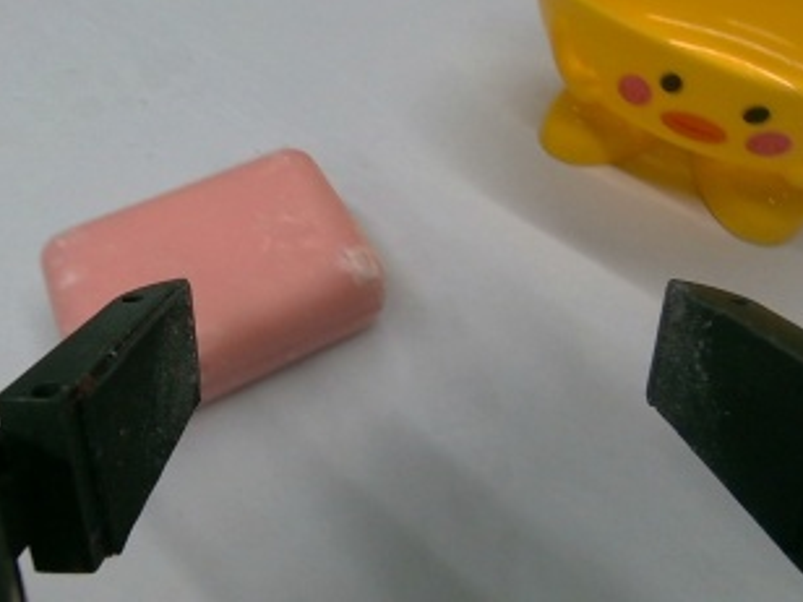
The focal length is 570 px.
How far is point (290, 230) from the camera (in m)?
0.141
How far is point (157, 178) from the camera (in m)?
0.191
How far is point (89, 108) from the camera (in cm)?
21.0
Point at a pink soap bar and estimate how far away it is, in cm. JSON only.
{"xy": [254, 233], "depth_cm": 14.1}
